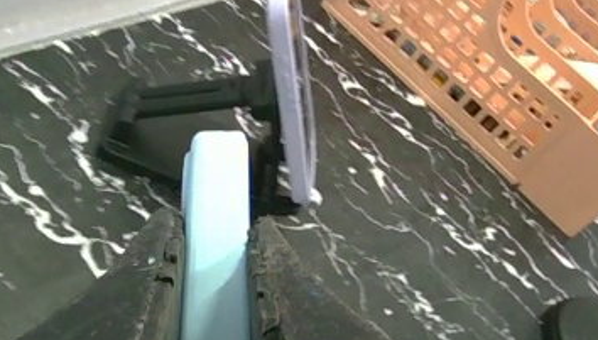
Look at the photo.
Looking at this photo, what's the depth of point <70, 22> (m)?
0.519

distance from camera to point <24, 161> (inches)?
16.5

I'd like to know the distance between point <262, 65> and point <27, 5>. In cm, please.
17.0

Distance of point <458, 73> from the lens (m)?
0.690

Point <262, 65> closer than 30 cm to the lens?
No

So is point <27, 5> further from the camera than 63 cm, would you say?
No

